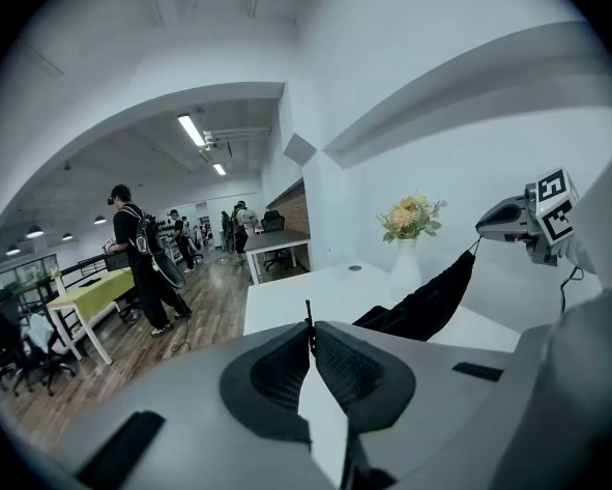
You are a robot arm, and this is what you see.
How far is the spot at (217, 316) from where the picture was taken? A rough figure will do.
around 168 centimetres

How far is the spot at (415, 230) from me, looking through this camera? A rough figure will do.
around 36 centimetres

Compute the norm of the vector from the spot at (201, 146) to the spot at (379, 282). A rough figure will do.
around 398 centimetres

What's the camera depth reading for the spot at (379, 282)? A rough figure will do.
around 57 centimetres

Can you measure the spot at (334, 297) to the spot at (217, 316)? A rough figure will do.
around 179 centimetres

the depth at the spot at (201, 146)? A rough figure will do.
around 267 centimetres

